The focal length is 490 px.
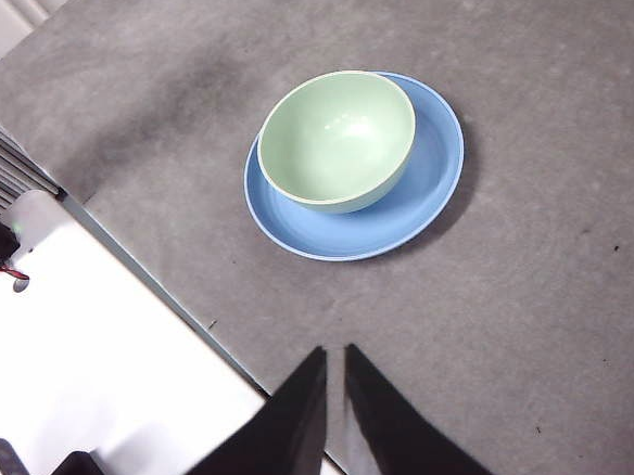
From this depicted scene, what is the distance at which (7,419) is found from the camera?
442 mm

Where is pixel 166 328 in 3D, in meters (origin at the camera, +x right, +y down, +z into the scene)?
(-0.133, 0.081, 0.440)

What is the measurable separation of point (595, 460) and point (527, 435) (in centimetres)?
4.2

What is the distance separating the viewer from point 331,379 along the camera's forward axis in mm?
378

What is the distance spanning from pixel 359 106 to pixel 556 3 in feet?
0.749

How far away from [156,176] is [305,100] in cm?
18.8

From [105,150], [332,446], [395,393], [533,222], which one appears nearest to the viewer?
[395,393]

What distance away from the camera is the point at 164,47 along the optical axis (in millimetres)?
617

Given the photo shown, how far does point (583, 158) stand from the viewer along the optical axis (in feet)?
1.308

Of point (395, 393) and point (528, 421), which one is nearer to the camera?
point (395, 393)

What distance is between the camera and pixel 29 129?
2.024 ft

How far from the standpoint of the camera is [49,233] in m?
0.528

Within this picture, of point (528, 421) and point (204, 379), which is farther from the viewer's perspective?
point (204, 379)

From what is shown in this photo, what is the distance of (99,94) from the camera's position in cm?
61.0

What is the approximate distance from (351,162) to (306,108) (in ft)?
0.207

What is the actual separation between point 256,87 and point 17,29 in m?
1.147

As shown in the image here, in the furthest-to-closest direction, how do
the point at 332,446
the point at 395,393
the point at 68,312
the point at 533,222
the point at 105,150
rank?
1. the point at 105,150
2. the point at 68,312
3. the point at 533,222
4. the point at 332,446
5. the point at 395,393

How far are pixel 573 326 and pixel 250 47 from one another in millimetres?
449

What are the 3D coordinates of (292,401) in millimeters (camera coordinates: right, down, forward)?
(-5, 31, 92)

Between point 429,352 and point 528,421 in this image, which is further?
point 429,352

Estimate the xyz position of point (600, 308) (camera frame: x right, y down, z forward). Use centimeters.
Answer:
(20.4, 5.1, 34.6)

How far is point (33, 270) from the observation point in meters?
0.512

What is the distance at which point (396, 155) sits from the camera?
1.379 feet
